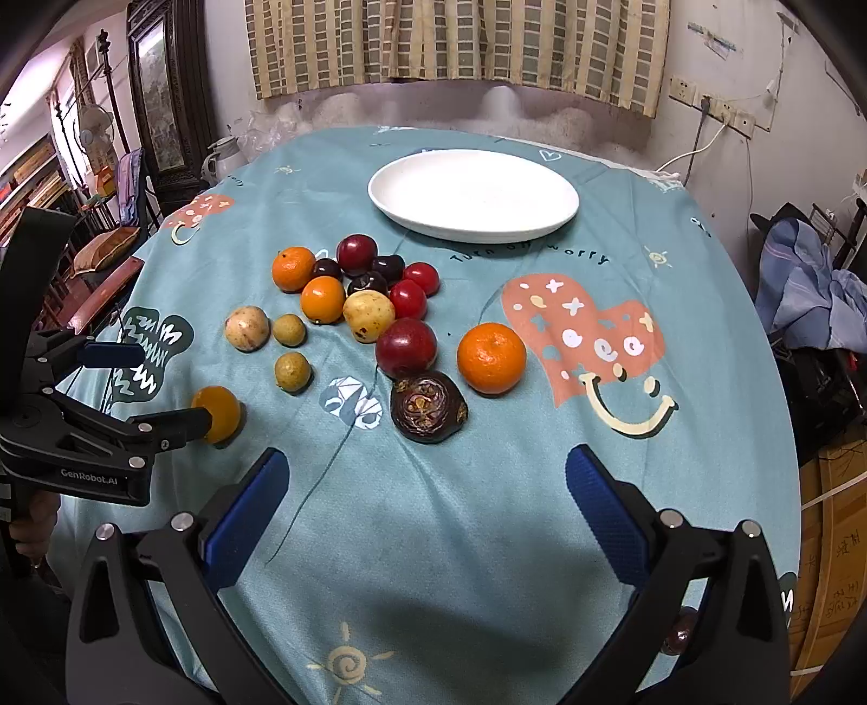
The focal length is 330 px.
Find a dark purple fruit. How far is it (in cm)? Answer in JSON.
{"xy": [371, 280], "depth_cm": 26.0}
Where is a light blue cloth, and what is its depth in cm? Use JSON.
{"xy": [453, 561], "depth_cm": 15.6}
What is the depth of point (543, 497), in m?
0.17
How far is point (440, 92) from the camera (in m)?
0.88
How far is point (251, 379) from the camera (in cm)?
23.7
